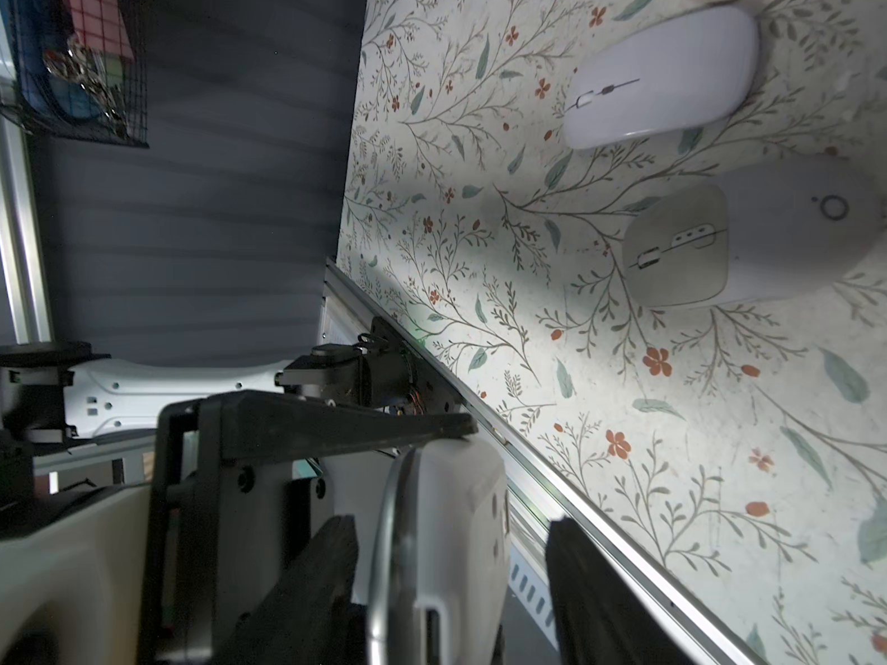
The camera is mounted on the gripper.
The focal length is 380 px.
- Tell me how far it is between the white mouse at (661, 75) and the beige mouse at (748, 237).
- 102 mm
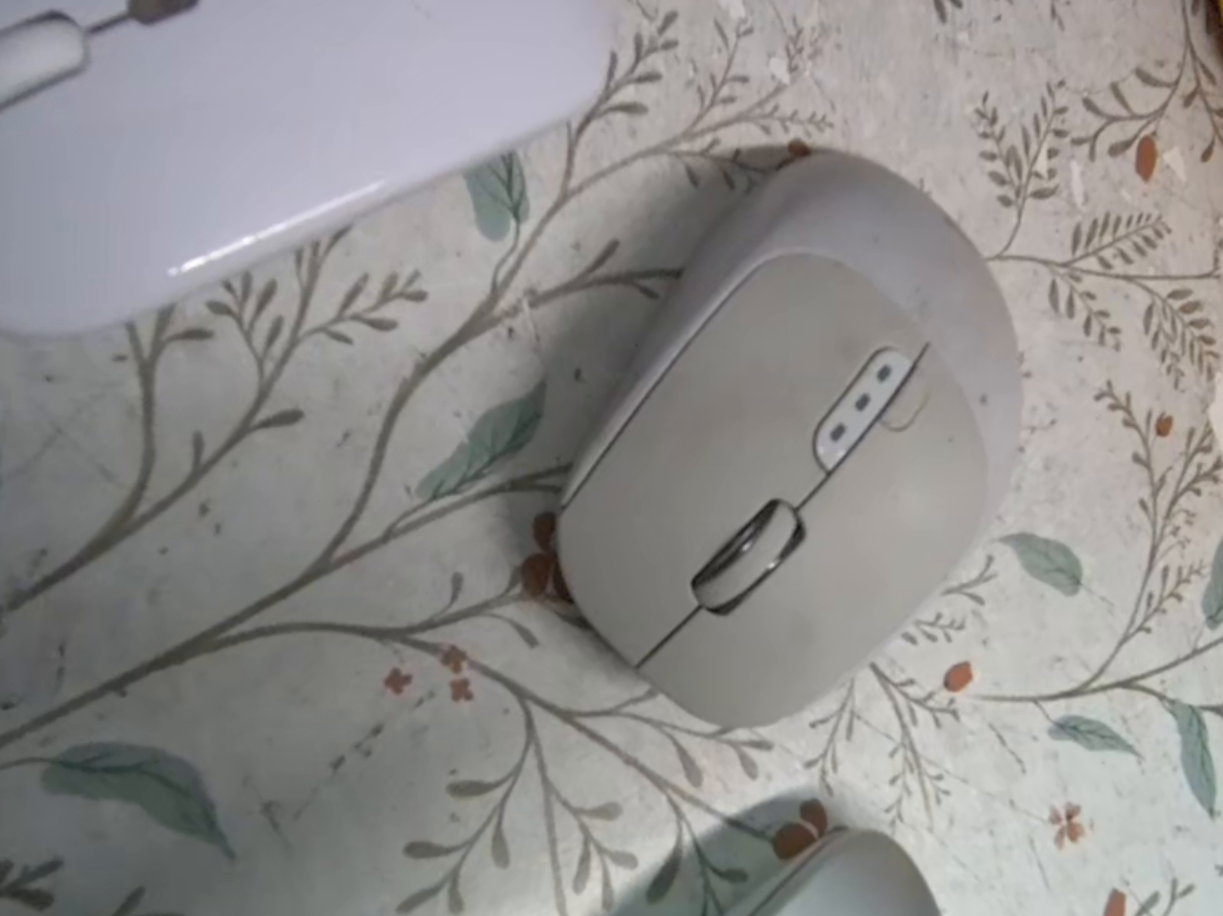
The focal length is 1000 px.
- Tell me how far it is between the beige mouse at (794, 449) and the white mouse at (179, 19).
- 97 mm
